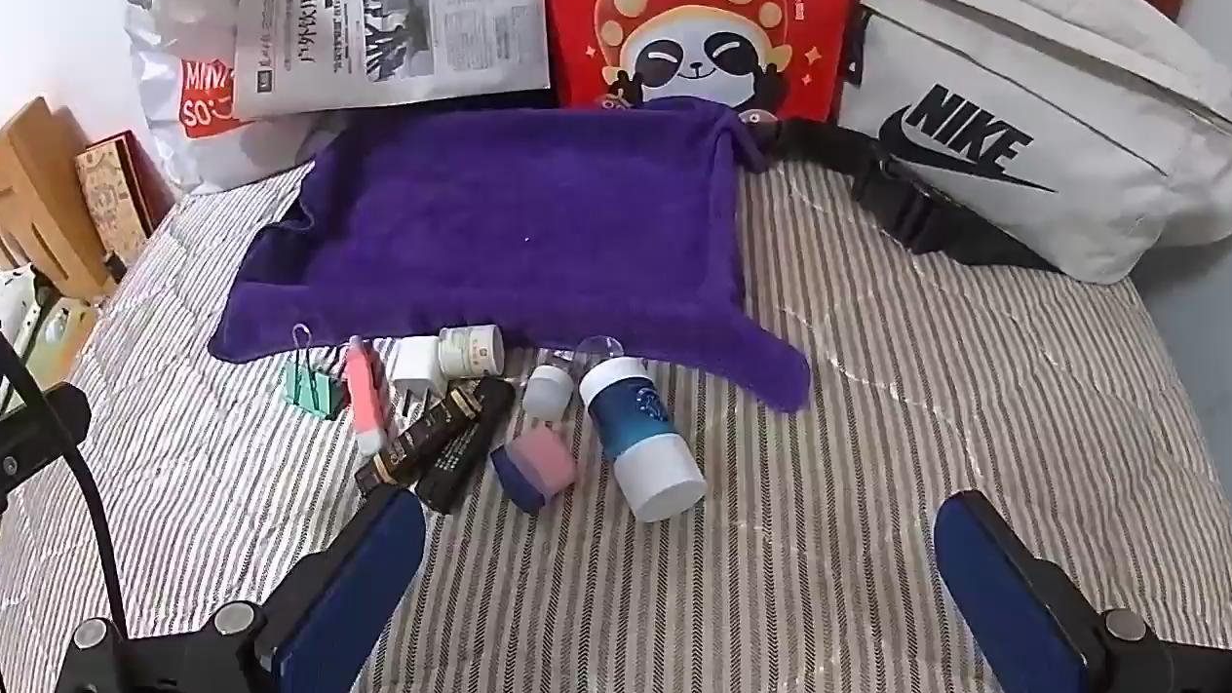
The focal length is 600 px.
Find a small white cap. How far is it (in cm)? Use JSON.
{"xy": [659, 477], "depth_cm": 25.3}
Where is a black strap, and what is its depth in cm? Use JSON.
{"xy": [908, 209], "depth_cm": 38.9}
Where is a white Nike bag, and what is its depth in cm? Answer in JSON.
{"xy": [1027, 86], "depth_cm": 32.9}
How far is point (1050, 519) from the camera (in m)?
0.26
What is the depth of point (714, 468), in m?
0.29
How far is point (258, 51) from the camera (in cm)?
35.7
